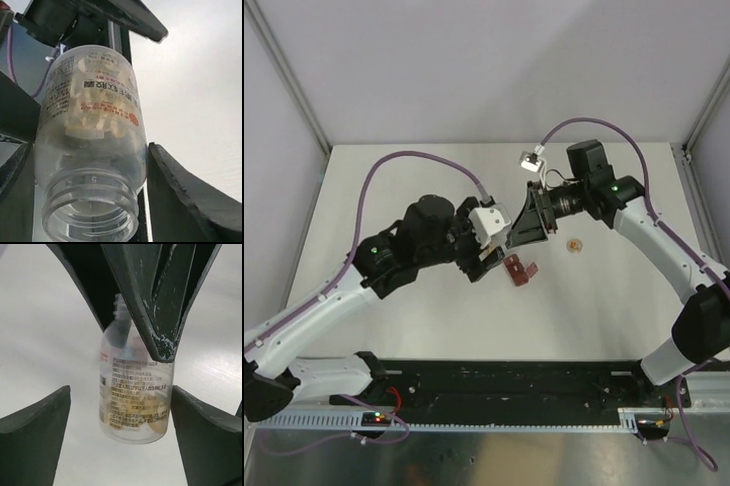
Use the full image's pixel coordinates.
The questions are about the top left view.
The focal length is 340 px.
**Question:** How far does the camera sit from the spot at [170, 139]?
**Answer:** 17.7 inches

**Question:** How far does the camera sit from the spot at [169, 238]?
**Answer:** 3.9 inches

**Question:** How far does the camera sit from the spot at [104, 202]?
**Answer:** 4.8 inches

**Question:** How far does the camera sit from the spot at [225, 203]?
**Answer:** 3.4 inches

**Question:** How far does the camera sit from the spot at [178, 2]?
**Answer:** 19.5 inches

**Question:** How far does the camera sit from the spot at [7, 50]?
**Answer:** 29.0 inches

**Question:** Work out how far the spot at [169, 238] is from the spot at [225, 203].
**Answer:** 0.9 inches

